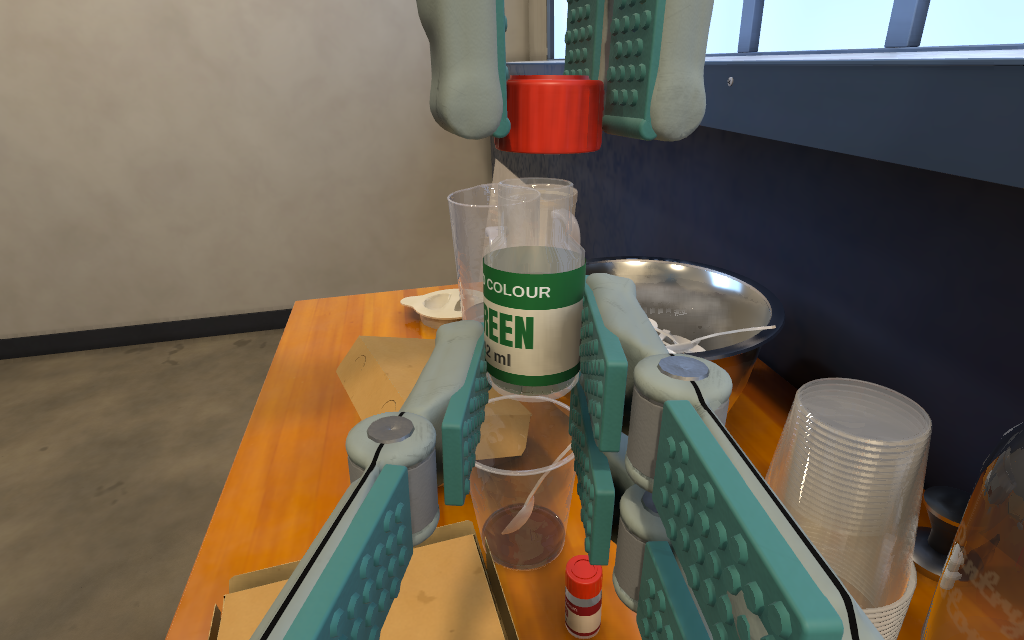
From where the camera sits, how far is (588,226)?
127.8cm

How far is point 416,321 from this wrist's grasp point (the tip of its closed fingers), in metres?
0.70

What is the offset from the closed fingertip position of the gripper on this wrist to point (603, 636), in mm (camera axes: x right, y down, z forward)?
(54, 185, 232)

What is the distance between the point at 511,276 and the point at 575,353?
0.96 inches

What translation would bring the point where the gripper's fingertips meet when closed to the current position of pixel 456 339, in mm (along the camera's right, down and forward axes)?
(-17, -11, 1)

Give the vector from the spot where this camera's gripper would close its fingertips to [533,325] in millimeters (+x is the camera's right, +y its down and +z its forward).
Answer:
(0, -15, -9)

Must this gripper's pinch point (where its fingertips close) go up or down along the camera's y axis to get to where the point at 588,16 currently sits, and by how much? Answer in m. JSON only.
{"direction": "up", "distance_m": 0.080}

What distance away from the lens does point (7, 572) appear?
137.7cm

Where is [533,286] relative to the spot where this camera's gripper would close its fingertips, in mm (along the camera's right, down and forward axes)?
(0, -23, -12)

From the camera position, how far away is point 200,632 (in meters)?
0.37

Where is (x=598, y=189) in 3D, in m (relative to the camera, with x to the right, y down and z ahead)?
(0.180, -0.272, 1.186)

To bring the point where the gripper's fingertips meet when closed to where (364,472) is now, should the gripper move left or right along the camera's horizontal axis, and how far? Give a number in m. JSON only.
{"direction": "left", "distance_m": 0.027}

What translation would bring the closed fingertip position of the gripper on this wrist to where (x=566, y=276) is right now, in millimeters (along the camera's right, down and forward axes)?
(7, -25, -11)

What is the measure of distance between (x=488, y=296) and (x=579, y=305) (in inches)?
0.79

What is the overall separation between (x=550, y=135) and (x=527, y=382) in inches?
2.05

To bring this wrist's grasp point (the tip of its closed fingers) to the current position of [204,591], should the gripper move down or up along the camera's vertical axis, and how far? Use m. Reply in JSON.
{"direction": "down", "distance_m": 0.177}

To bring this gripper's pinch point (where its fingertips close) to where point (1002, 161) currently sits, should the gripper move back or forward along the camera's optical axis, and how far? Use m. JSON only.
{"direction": "forward", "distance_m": 0.136}

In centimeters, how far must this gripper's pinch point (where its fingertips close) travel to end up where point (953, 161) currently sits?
28.8

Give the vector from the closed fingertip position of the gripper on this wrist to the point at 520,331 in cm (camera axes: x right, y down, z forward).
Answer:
(-0.3, -1.3, -0.8)

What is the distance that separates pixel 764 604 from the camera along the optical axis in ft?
0.18
